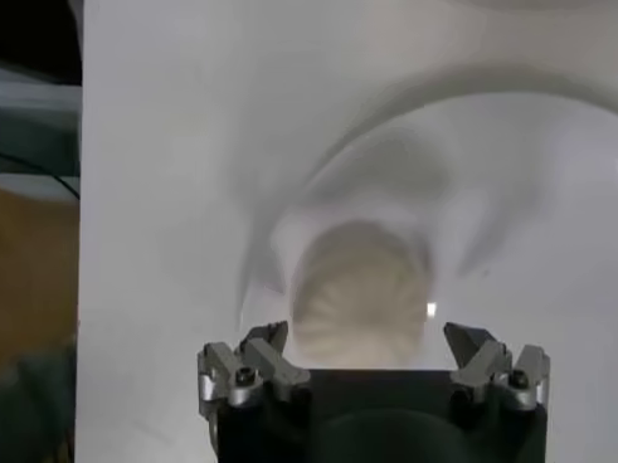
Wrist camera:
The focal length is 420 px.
> distance camera the plate @ (569, 225)
The depth is 238 mm.
> I'd like the distance from the camera to the spot at (254, 211).
Somewhere near 263 mm.
> Give me the direct distance from the spot at (487, 141) to the plate @ (569, 225).
Roughly 73 mm.
> Based on this photo, what's the distance between the spot at (88, 123) and the spot at (254, 211)?
Just about 115 mm.
> What's the spatial distance between the spot at (3, 220) and the spot at (565, 425)?
Roughly 1221 mm.
